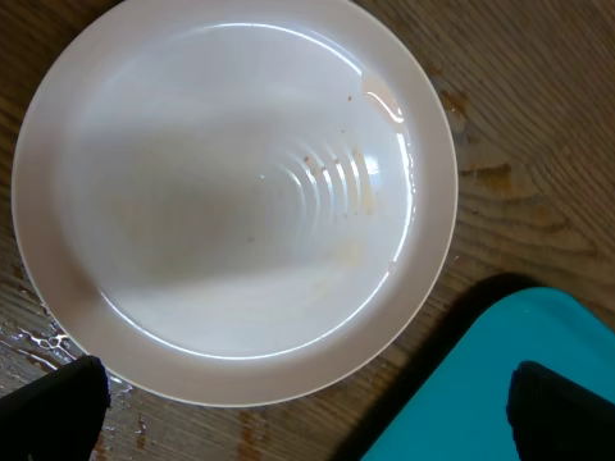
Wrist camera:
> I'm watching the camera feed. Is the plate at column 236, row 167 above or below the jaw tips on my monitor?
Above.
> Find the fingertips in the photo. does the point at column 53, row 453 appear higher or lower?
Lower.
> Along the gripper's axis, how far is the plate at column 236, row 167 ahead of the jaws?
Approximately 0.114 meters.
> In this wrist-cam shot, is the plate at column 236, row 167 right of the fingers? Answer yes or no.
no
